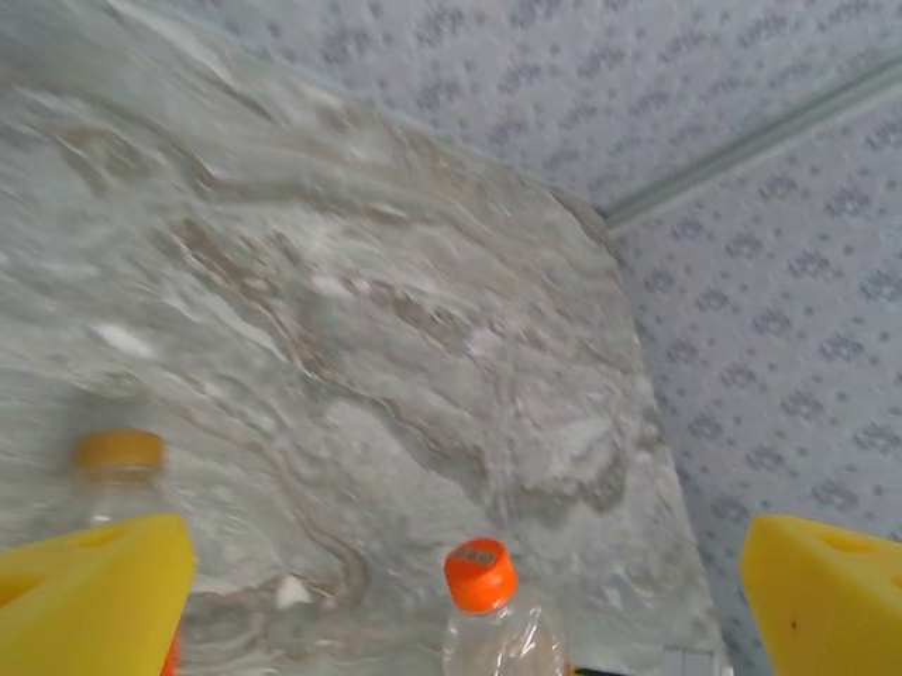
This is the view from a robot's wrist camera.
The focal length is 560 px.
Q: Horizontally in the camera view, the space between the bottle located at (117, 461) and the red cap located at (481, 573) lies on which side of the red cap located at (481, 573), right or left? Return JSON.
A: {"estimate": "left"}
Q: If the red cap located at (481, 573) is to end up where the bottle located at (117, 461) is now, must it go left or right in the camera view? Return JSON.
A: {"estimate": "left"}
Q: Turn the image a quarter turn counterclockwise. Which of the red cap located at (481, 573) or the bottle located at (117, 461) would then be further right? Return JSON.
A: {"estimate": "the red cap"}
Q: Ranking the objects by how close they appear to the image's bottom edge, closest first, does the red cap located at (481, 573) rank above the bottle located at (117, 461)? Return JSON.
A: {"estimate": "yes"}
